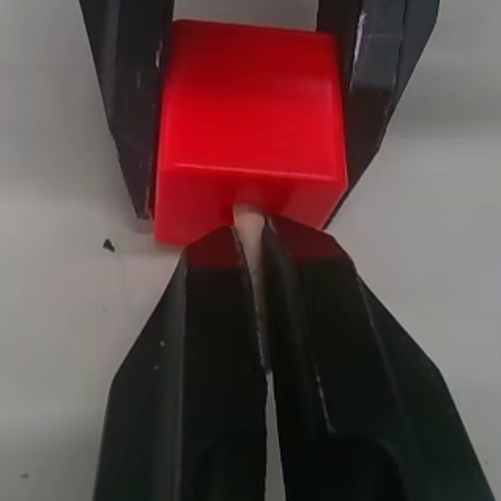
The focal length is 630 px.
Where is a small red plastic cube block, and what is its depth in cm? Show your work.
Location: (251, 95)
Endpoints: (161, 130), (343, 142)
Span in pixels = √((343 - 161)² + (142 - 130)²) = 182 px
Real span ≈ 2.8 cm
Depth = focal length · real span / span in pixels = 630 · 2.8 / 182 = 9.7 cm
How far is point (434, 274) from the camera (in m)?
0.113
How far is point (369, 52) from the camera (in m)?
0.098
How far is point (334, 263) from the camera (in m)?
0.081
